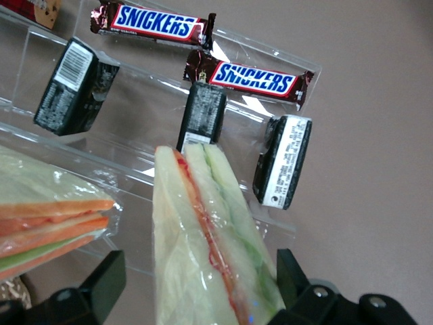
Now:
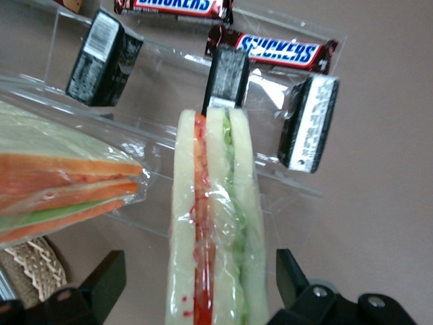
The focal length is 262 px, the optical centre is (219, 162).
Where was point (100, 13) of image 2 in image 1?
[73, 43]
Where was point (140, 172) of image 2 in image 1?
[111, 207]
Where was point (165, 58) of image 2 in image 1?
[142, 80]
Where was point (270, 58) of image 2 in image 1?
[249, 86]
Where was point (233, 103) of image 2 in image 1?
[208, 139]
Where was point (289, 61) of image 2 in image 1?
[266, 90]
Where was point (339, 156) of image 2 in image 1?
[314, 181]
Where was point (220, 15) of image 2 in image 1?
[200, 42]
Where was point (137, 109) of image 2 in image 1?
[112, 128]
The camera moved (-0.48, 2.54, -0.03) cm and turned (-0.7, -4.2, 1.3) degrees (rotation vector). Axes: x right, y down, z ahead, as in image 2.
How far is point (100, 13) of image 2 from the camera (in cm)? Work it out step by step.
Match in image 1: (73, 43)
Lens distortion: small
Corrected for the turn = (73, 43) rotated by (0.7, 4.2, -1.3) degrees = (94, 47)
Shift in y = 47 - 13 = 34 px
Pixels from centre = 47 - 162 = -115 px
Depth = (focal length * move down - pixels from centre * move ahead) / shift = (262 * 2.54 - (-115) * (-0.03)) / 34 = (665.48 - 3.45) / 34 = 662.03 / 34 = 19.5 cm
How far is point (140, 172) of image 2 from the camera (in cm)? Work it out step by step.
Match in image 1: (111, 207)
Lens distortion: small
Corrected for the turn = (111, 207) rotated by (0.7, 4.2, -1.3) degrees = (134, 205)
Shift in y = 205 - 172 = 33 px
Pixels from centre = 205 - 162 = 43 px
Depth = (focal length * move down - pixels from centre * move ahead) / shift = (262 * 2.54 - 43 * (-0.03)) / 33 = (665.48 - (-1.29)) / 33 = 666.77 / 33 = 20.2 cm
